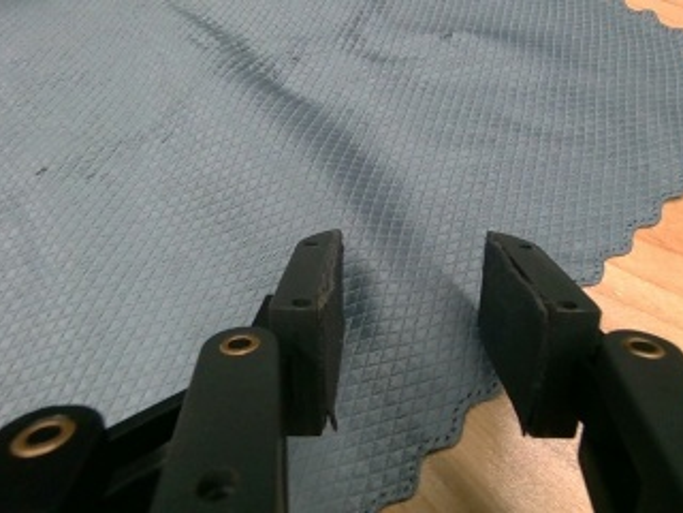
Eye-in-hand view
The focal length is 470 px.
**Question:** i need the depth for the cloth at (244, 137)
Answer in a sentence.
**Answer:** The cloth at (244, 137) lies at roughly 141 mm from the camera.

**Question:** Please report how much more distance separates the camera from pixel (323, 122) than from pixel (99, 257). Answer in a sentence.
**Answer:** Along the depth axis, pixel (323, 122) lies beyond pixel (99, 257) by 36 mm.

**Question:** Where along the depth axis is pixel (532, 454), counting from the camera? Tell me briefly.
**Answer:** Along the camera's viewing axis, pixel (532, 454) is 93 mm out.

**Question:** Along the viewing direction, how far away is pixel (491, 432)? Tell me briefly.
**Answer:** Looking through the camera, pixel (491, 432) is about 95 mm away.

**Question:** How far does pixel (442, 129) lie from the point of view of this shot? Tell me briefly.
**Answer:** The depth of pixel (442, 129) is 140 mm.

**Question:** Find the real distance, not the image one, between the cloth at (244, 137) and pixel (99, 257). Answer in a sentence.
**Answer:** The Euclidean distance from the cloth at (244, 137) to pixel (99, 257) measures 55 mm.

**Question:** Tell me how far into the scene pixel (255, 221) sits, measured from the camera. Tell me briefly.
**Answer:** The camera's distance to pixel (255, 221) comes out to 122 mm.

